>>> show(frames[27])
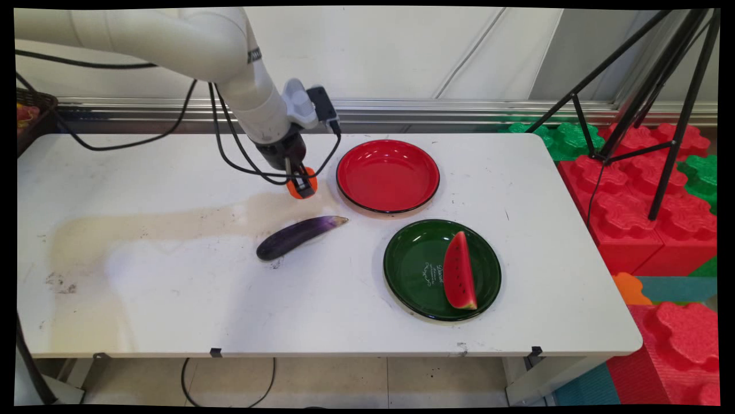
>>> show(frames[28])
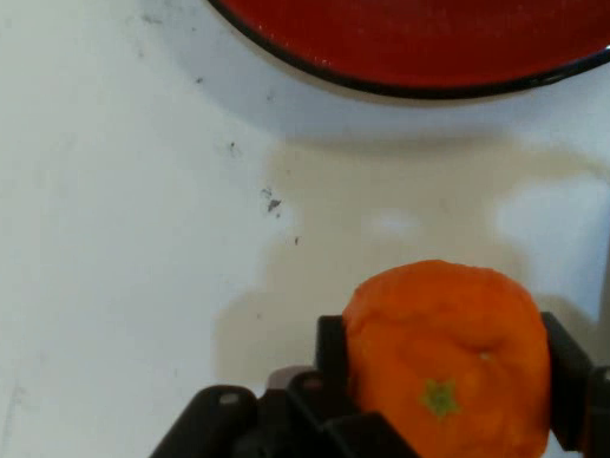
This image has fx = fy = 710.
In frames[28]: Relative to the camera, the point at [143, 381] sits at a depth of 314 millimetres.
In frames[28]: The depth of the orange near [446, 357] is 152 millimetres.
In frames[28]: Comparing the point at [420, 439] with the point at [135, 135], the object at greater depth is the point at [135, 135].
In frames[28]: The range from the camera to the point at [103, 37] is 314 millimetres.
